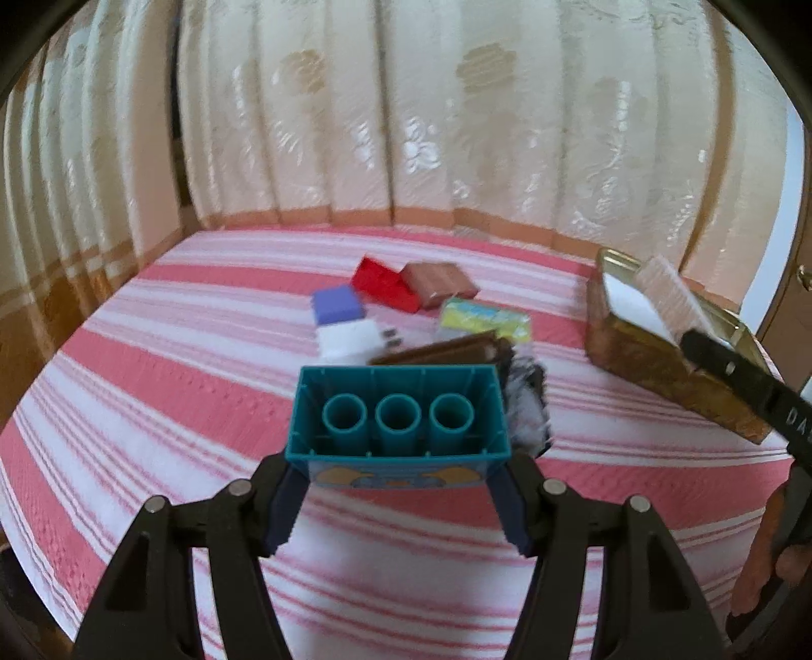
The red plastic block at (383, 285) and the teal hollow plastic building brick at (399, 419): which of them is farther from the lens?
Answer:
The red plastic block
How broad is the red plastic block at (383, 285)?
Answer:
Around 3.3 centimeters
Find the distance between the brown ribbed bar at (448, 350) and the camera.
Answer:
Around 20.5 centimeters
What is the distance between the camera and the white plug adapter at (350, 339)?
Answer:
Around 22.1 centimeters
